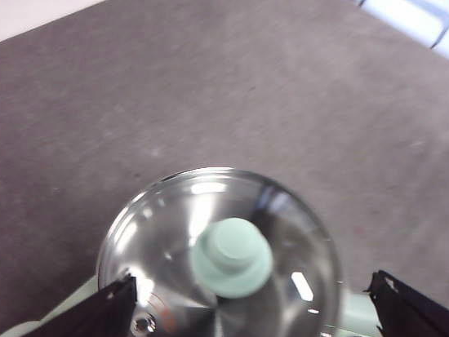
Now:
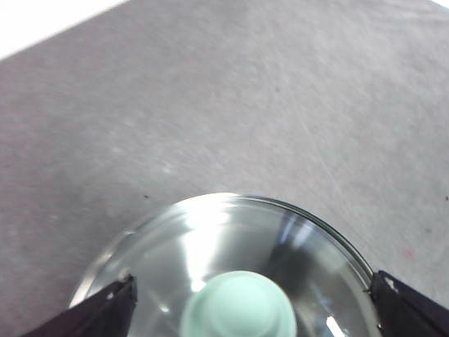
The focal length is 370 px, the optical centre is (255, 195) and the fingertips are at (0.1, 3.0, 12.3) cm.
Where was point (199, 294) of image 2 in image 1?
[204, 233]
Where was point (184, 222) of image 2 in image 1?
[183, 188]
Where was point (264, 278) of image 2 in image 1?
[251, 224]
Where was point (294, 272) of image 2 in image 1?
[268, 232]
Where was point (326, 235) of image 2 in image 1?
[297, 206]
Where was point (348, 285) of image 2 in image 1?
[313, 247]
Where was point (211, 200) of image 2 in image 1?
[207, 171]
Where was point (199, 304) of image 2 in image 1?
[205, 239]
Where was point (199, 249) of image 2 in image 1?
[196, 212]
